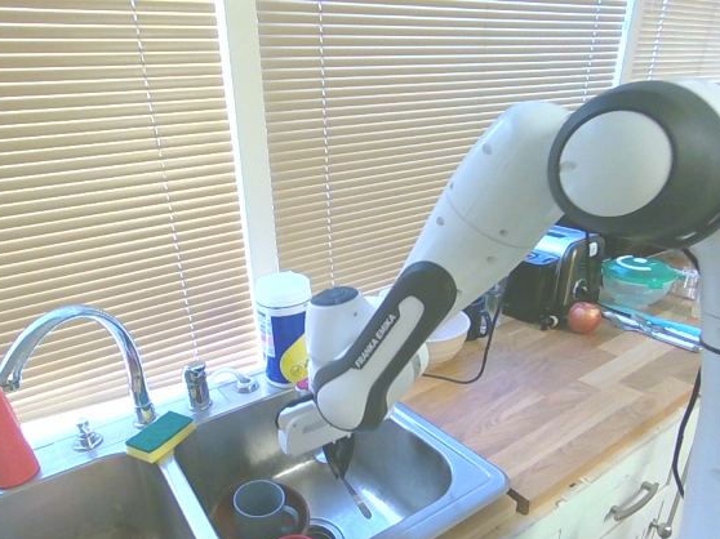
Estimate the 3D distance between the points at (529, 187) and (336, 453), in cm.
53.9
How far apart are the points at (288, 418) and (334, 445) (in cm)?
11.6
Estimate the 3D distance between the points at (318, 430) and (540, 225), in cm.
45.4
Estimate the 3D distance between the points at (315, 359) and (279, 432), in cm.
14.3
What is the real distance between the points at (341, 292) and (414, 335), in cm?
20.0
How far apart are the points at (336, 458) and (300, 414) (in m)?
0.136
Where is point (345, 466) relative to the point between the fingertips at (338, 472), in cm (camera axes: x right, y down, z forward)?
1.0, -1.7, -1.8
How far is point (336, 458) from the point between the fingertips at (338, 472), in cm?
5.1
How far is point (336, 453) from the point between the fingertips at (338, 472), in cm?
6.2
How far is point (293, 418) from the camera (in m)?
0.752
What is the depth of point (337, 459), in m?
0.843
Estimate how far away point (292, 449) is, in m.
0.773
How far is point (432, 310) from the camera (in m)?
0.508
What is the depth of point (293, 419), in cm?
75.1
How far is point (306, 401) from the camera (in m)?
0.762
